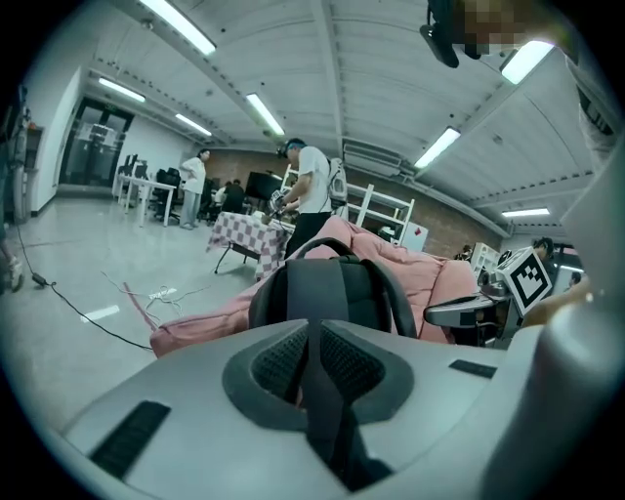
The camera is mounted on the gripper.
### Which is the more distant of the shoulder strap seen at <327, 288> and the spot at pixel <321, 200>? Answer in a sentence.
The spot at pixel <321, 200>, it's more distant.

### Estimate how far from the lens the spot at pixel <253, 147> is. No need to be exact. Answer in a sentence.
The spot at pixel <253, 147> sits about 3.9 meters away.

### Depth reading at the spot at pixel <370, 246>? No need to be exact. Answer in a sentence.
The spot at pixel <370, 246> sits about 0.6 meters away.

### What's the camera depth reading for the spot at pixel <398, 318>? No need to be exact. Answer in a sentence.
It's about 0.2 meters away.

### What's the range from the camera to the spot at pixel <179, 213>? No need to be exact. Answer in a sentence.
Its depth is about 2.8 meters.

### From this vantage point, how far off is the spot at pixel <398, 225>? No need to be exact. Answer in a sentence.
It's about 3.1 meters away.

### Compute the norm of the vector from the shoulder strap seen at <327, 288> to the spot at pixel <321, 200>. No need to be exact. Tell me briefly.
1.1 meters or so.

### Estimate the camera's range to the spot at pixel <337, 118>. No need to be exact. Tell me briefly.
2.1 meters from the camera.

